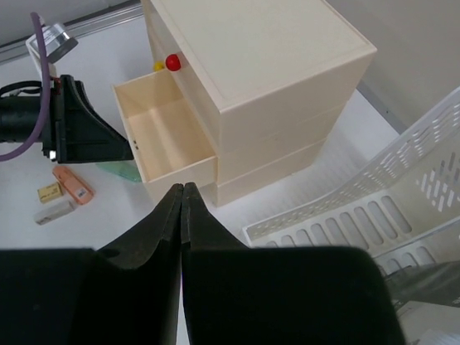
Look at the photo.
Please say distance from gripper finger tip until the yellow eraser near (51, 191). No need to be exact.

around 42 cm

